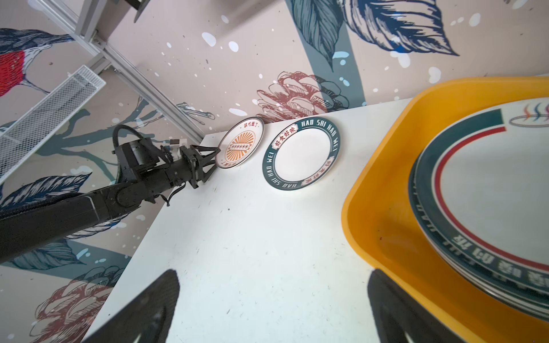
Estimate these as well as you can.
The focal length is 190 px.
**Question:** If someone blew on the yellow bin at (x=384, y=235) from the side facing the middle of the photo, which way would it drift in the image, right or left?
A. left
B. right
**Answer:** B. right

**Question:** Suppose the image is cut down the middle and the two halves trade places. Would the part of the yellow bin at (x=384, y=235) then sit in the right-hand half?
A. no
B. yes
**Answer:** A. no

